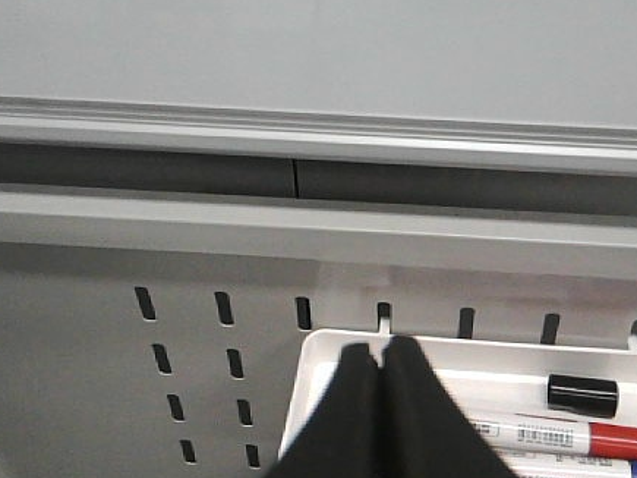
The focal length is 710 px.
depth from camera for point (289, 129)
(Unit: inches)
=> It's 11.7 in away.
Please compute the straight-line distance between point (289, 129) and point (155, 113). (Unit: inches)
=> Straight line: 2.2 in.
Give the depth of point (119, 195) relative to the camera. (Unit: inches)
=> 13.3 in.
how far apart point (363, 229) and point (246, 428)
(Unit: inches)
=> Around 7.2 in, point to point.
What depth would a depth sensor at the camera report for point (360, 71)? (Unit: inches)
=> That's 10.8 in.
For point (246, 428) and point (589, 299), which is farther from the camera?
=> Point (246, 428), I'd say.
